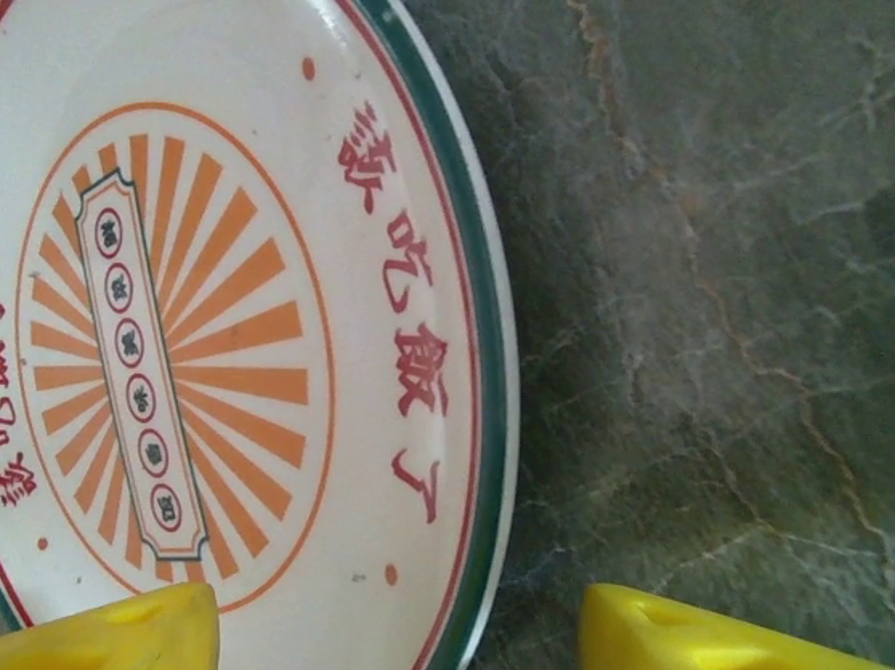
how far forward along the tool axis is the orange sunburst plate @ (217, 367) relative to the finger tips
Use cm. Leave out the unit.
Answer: 4.6
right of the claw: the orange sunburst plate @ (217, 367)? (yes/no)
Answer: no
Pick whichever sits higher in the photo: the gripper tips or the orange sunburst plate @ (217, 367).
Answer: the orange sunburst plate @ (217, 367)
